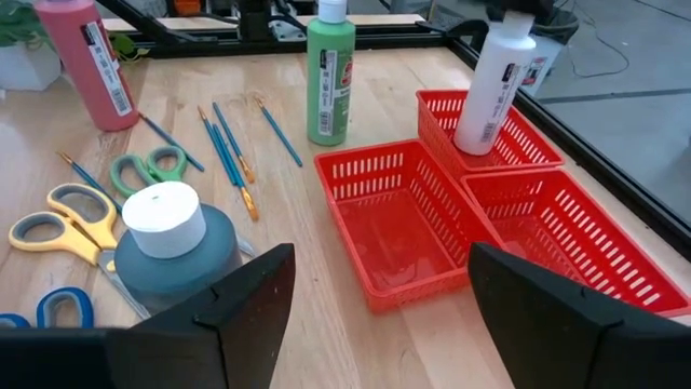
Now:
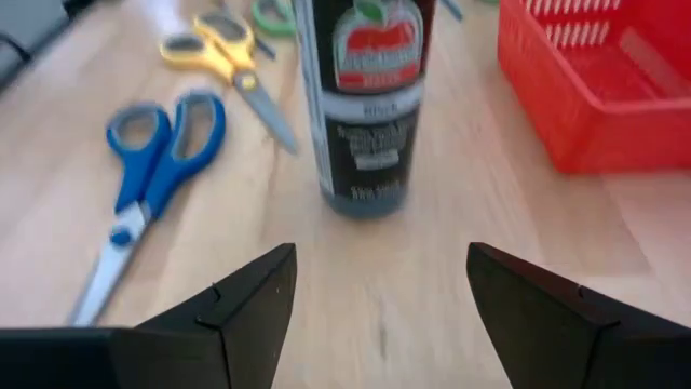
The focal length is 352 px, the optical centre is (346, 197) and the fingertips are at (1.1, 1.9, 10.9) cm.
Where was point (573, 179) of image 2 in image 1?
[382, 314]
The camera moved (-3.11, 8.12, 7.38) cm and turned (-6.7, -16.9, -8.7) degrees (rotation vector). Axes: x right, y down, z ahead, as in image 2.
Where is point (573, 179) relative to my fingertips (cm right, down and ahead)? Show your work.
Match in image 1: (382, 314)
Lens distortion: small
With the camera's turn undone = (382, 314) rotated by (6.7, 16.9, 8.7) degrees = (474, 288)
Shift in y = 288 − 179 = 109 px
Pixels from centre = 288 − 197 = 91 px
Depth = (focal length × move down − pixels from centre × move ahead) / shift = (352 × 8.12 − 91 × 7.38) / 109 = (2858.24 − 671.58) / 109 = 2186.66 / 109 = 20.1 cm
Right of the camera = (x − centre x) × depth / focal length = (573 − 346) × 20.1 / 352 = 13.0 cm
Down from the camera = (y − centre y) × depth / focal length = (179 − 197) × 20.1 / 352 = -1.0 cm
From the fingertips = (right, down, depth) − fingertips = (13.0, -1.0, 20.1) − (1.1, 1.9, 10.9) = (11.9, -2.9, 9.2) cm
Would closing now pinch that exact spot? no
